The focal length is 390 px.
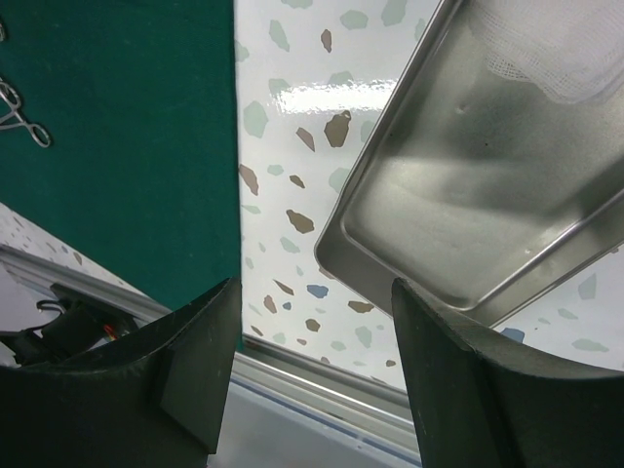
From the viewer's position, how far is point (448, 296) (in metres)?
0.21

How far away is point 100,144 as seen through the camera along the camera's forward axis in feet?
0.96

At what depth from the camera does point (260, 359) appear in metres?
0.38

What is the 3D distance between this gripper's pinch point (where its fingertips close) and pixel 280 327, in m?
0.18

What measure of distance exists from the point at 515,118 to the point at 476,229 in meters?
0.05

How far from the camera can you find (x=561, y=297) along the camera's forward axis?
0.574ft

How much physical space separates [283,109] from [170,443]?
0.16m

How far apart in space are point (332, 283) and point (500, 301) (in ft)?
0.34

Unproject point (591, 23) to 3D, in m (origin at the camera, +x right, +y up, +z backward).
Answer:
(0.076, 0.060, -0.106)

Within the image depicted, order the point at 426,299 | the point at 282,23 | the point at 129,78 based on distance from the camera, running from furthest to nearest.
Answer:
the point at 129,78, the point at 282,23, the point at 426,299

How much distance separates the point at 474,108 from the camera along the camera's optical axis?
0.478 feet

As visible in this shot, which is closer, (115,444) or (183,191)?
(115,444)

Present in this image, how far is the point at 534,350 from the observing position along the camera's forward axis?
80 millimetres

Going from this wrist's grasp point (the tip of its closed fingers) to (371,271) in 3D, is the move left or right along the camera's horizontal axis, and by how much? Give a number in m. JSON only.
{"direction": "right", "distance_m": 0.030}

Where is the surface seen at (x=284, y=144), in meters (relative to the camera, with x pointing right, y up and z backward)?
(-0.019, 0.051, -0.205)

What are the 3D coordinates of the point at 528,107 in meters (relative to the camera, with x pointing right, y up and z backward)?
(0.075, 0.048, -0.136)

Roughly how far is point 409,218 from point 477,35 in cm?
8.6

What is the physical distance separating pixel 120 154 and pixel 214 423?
0.797ft

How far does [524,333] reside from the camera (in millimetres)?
198

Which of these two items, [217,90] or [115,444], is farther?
[217,90]

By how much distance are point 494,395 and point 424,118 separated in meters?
0.12

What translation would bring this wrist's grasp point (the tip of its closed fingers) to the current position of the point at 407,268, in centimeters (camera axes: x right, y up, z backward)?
(5.0, 0.2, -6.3)

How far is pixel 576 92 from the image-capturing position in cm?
11.0

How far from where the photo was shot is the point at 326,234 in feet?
0.68

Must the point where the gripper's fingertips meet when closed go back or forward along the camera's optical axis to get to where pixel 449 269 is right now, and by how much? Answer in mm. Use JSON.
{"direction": "forward", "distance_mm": 48}

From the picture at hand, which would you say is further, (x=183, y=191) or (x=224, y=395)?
(x=183, y=191)

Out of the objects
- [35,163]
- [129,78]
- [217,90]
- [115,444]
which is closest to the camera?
[115,444]
